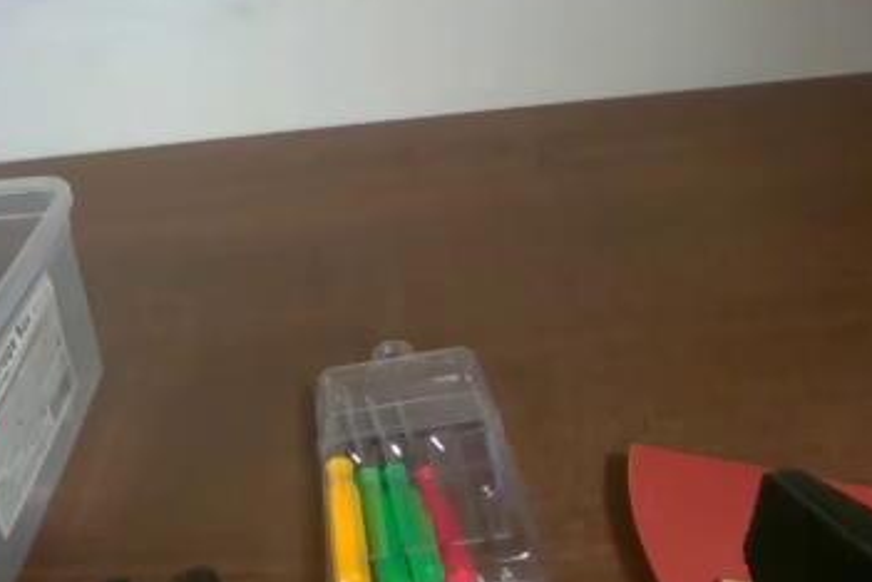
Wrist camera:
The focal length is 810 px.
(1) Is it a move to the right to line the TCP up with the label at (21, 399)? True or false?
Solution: False
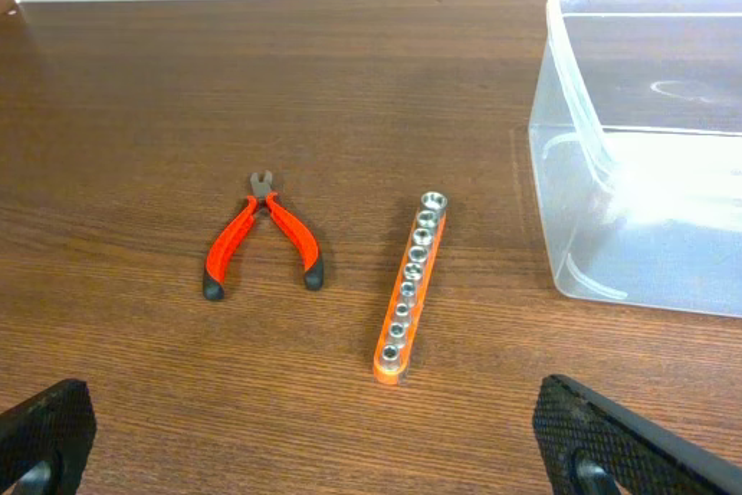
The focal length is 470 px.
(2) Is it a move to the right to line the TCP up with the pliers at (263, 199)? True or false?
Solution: False
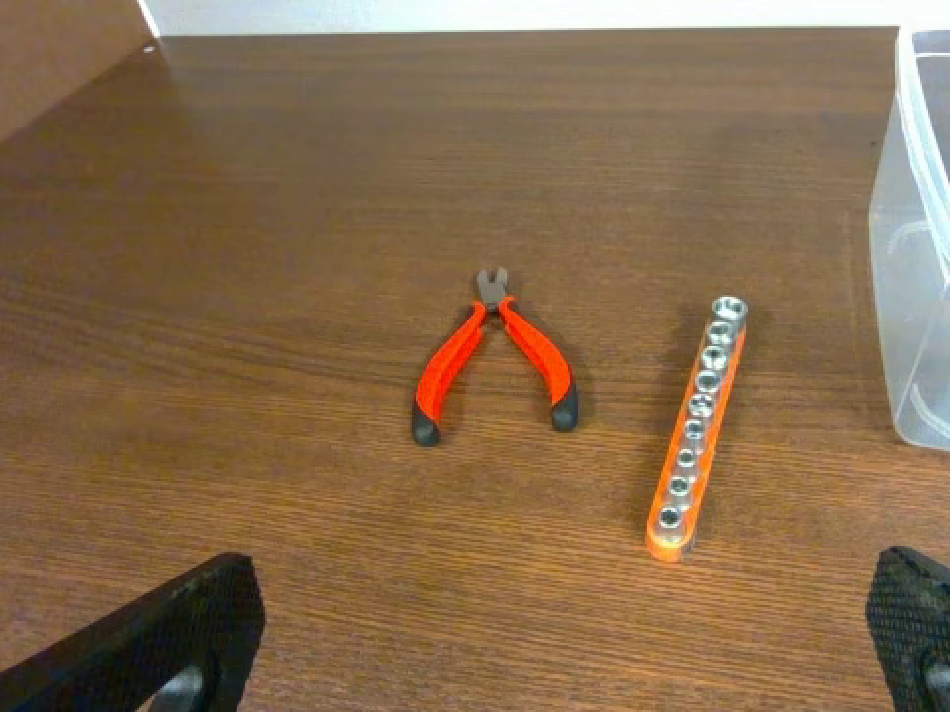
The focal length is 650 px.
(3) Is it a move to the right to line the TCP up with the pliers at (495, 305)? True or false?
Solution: False
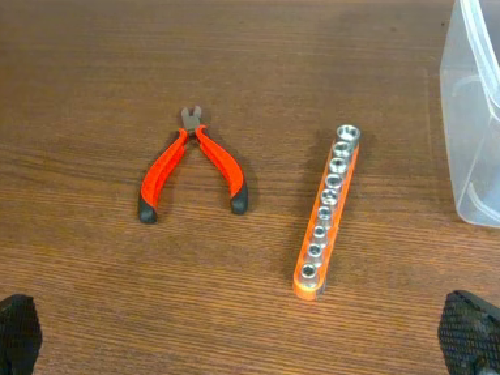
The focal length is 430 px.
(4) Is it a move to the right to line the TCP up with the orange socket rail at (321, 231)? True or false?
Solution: True
